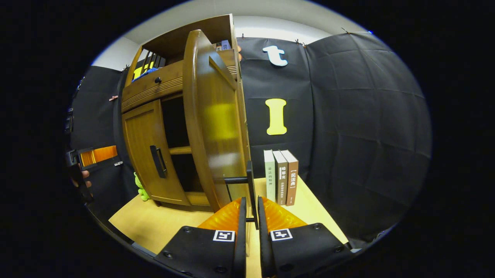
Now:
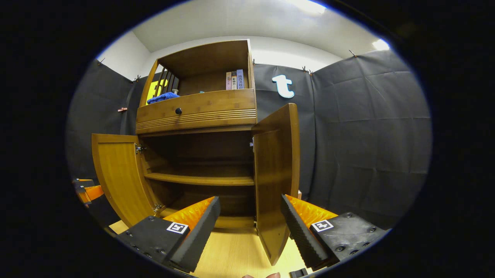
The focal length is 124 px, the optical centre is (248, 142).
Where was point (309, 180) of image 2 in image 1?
[309, 150]
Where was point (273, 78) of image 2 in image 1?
[263, 48]
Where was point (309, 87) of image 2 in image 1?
[303, 57]
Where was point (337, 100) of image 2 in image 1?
[334, 68]
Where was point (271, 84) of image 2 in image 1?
[262, 53]
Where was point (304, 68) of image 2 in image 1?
[297, 40]
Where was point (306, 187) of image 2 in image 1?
[305, 158]
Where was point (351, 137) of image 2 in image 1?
[350, 106]
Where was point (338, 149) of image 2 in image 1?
[337, 118]
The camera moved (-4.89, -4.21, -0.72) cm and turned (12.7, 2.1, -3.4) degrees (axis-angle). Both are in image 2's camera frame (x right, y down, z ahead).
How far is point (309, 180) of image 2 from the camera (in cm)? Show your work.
Match in image 1: (309, 150)
Lens distortion: too large to triangulate
Depth by eye ~ 73.0 cm
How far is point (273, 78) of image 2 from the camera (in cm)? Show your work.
Match in image 1: (263, 48)
Lens distortion: too large to triangulate
Depth by eye ~ 65.5 cm
